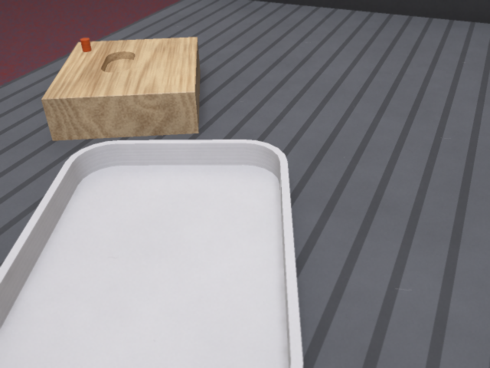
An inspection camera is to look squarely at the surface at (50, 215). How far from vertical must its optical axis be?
Roughly 90 degrees
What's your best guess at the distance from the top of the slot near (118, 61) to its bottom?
Roughly 0.7 cm
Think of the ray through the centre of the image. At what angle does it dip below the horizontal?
Roughly 34 degrees
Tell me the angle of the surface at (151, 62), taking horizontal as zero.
Roughly 0 degrees
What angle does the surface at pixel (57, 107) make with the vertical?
Roughly 0 degrees
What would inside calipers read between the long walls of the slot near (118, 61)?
Roughly 2.4 cm
